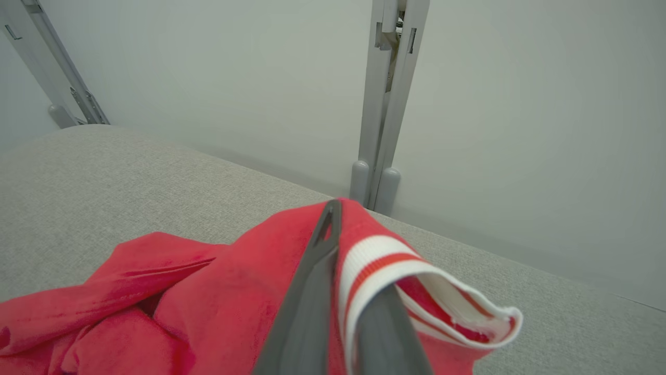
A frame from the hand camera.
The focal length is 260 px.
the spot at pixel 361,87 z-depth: 46 centimeters
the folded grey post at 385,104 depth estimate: 47 centimeters
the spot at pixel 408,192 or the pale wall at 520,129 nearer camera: the pale wall at 520,129
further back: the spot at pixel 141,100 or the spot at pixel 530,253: the spot at pixel 141,100
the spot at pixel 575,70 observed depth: 33 centimeters
